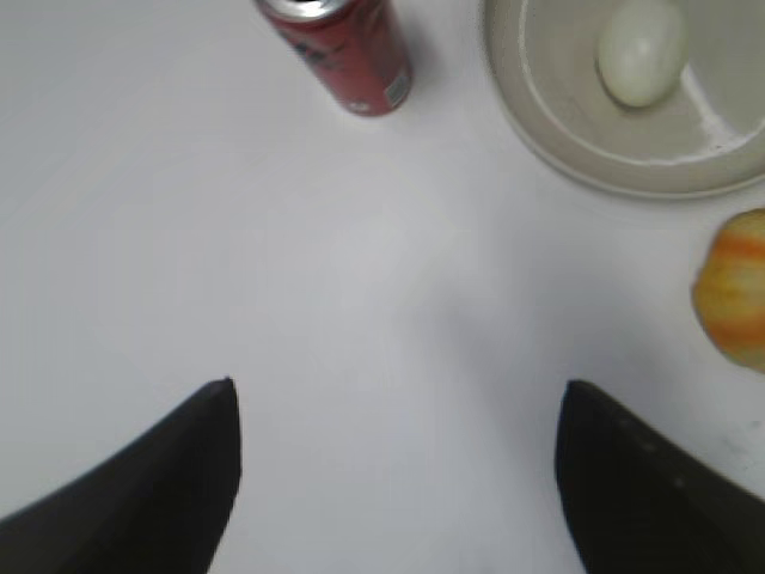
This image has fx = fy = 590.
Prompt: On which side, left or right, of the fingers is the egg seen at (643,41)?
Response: right

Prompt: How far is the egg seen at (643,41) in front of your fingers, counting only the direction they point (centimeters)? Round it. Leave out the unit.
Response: 25

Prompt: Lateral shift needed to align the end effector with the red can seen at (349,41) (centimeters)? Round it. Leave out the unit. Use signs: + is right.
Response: -2

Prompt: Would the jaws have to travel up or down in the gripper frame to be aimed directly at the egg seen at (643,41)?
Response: up

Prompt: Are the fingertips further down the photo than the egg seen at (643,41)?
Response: yes

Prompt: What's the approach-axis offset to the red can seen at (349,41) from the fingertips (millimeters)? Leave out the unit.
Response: 189

